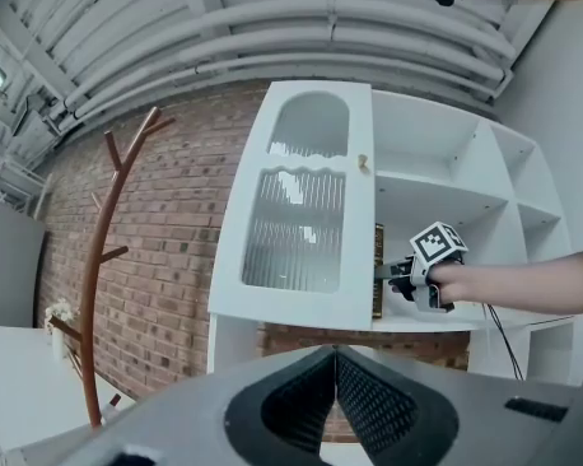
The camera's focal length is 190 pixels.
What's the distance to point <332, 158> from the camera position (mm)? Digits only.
393
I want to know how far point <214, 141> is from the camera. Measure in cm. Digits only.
94.6
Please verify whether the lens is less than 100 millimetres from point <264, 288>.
no
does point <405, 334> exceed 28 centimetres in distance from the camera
yes
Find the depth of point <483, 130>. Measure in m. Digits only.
0.401
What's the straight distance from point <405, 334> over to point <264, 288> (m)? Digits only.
0.521
